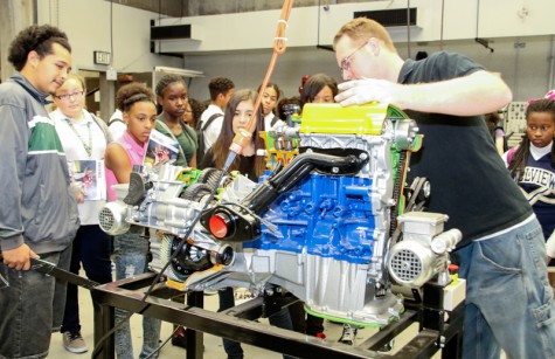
Tell me the distance from the viewpoint to the engine near <300, 216>. Give it in m. That's 2.89 m.
Compare the depth of the student near <90, 235> and the silver engine component near <422, 249>. Which is farther? The student, it's more distant.
Find which of the lanyard near <81, 138> and the surface at <379, 271> lies farther from the camera. Looks like the lanyard near <81, 138>.
How far off is the white shirt near <82, 154> from whoever took this picture in m? Depth: 4.36 m.
From where the camera is, is the surface at <196, 278> the more distant one compared to the surface at <41, 60>? nope
What's the depth to the surface at <451, 309> in m? The surface at <451, 309> sits about 2.86 m away.
